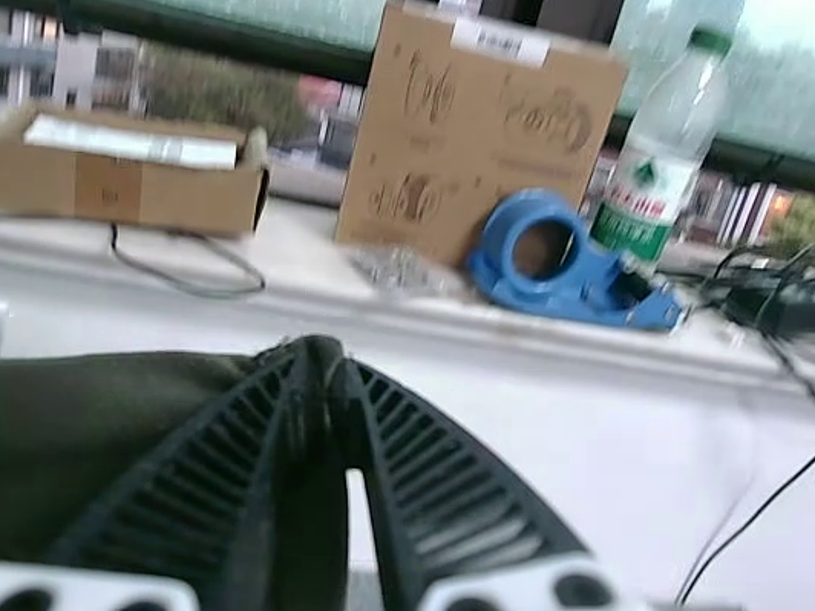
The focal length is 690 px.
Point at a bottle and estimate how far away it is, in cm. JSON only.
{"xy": [662, 169], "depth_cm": 53.7}
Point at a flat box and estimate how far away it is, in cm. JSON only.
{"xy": [118, 169], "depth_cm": 46.0}
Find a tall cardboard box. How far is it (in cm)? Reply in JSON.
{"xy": [478, 129], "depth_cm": 52.9}
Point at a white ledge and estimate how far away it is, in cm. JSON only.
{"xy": [296, 280], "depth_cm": 48.0}
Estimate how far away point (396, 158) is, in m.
0.53
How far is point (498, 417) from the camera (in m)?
0.57
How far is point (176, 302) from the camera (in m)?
0.49
